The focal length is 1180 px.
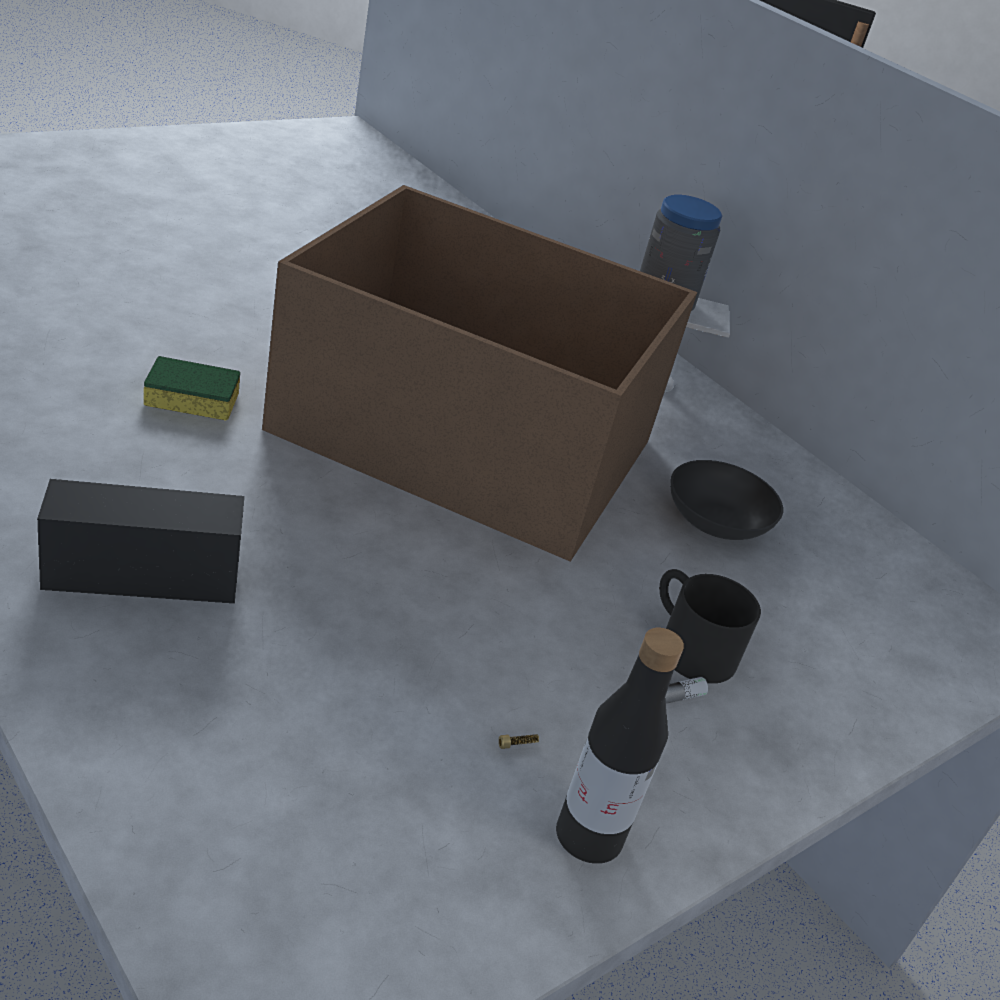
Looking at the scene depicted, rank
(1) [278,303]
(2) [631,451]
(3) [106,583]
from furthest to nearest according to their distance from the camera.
1. (2) [631,451]
2. (1) [278,303]
3. (3) [106,583]

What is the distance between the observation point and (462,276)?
5.022ft

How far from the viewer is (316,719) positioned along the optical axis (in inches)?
41.80

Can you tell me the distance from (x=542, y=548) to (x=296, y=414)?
0.325 m

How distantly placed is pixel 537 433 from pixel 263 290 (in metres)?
0.606

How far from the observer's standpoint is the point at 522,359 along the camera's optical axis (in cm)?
121.3

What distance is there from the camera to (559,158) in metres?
1.874

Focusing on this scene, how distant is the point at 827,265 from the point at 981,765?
66.9cm

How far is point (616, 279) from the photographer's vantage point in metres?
1.448

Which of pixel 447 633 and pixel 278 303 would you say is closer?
pixel 447 633

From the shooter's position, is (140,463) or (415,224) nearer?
(140,463)

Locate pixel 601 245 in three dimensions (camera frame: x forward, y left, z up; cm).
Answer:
(184.4, -15.8, 39.7)

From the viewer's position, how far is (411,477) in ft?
4.418

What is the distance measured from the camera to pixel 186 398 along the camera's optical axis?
4.535 ft

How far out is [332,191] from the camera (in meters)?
1.990

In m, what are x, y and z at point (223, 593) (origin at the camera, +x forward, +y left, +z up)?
(1.149, 0.268, -0.091)

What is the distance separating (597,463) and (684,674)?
235 mm
